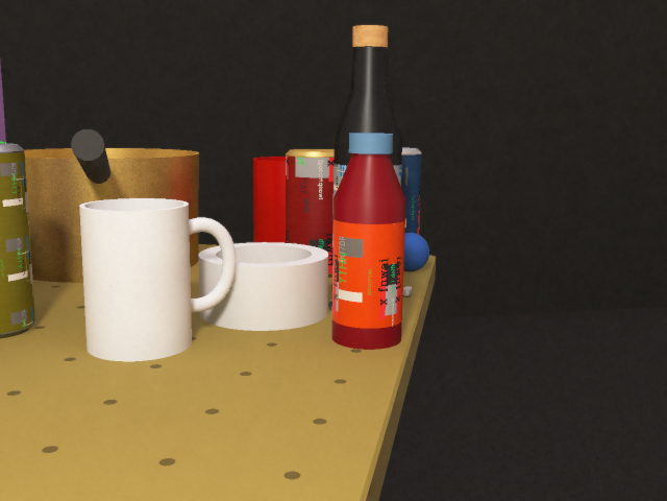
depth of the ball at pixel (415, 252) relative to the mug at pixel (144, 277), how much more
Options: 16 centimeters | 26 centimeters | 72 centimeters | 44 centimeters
26 centimeters
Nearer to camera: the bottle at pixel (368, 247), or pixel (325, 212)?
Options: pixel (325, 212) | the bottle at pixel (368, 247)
the bottle at pixel (368, 247)
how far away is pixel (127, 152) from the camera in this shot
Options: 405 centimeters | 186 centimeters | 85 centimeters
85 centimeters
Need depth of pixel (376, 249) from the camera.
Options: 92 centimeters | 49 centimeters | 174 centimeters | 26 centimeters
49 centimeters
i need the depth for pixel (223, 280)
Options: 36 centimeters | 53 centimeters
53 centimeters
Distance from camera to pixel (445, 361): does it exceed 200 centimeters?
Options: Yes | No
Yes
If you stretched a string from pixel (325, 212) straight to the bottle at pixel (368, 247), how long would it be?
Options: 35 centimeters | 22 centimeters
22 centimeters
